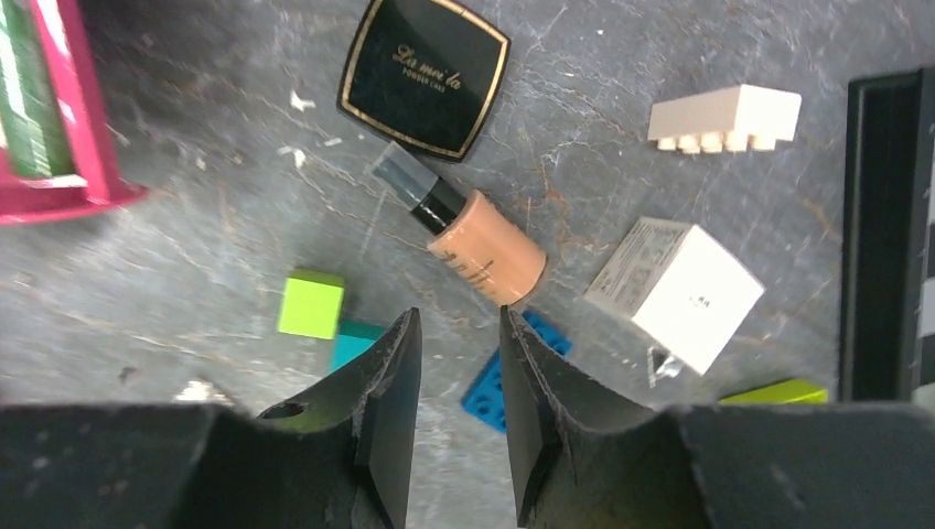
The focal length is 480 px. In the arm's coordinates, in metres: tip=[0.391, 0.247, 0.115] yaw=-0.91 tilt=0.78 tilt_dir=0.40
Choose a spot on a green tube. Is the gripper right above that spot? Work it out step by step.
Green tube: at (30, 118)
Going straight down, the gripper lands at: (414, 272)
Error right in the image: about -0.119 m
Error up in the image: about 0.059 m
Image right, in the arm's axes = (cos(yaw), sin(yaw)) = (cos(-0.91), sin(-0.91)) = (0.614, -0.790)
Image up, in the arm's axes = (-sin(yaw), cos(yaw)) = (0.790, 0.614)
Move = error right * image right + error up * image up = -0.119 * (0.614, -0.790) + 0.059 * (0.790, 0.614) = (-0.026, 0.130) m
Goal = tip + move = (0.391, 0.247) + (-0.026, 0.130) = (0.365, 0.377) m
Length of the move = sqrt((-0.026)^2 + 0.130^2) = 0.133 m
Lined up (within 0.02 m)? 0.133 >= 0.02, so no
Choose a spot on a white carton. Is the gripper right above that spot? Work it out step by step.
White carton: at (673, 285)
Going straight down, the gripper lands at: (414, 272)
Error right in the image: about 0.117 m
Error up in the image: about -0.003 m
Image right, in the arm's axes = (cos(yaw), sin(yaw)) = (cos(-0.91), sin(-0.91)) = (0.614, -0.790)
Image up, in the arm's axes = (-sin(yaw), cos(yaw)) = (0.790, 0.614)
Move = error right * image right + error up * image up = 0.117 * (0.614, -0.790) + (-0.003) * (0.790, 0.614) = (0.069, -0.094) m
Goal = tip + move = (0.391, 0.247) + (0.069, -0.094) = (0.460, 0.153) m
Length of the move = sqrt(0.069^2 + (-0.094)^2) = 0.117 m
Lined up (within 0.02 m)? 0.117 >= 0.02, so no
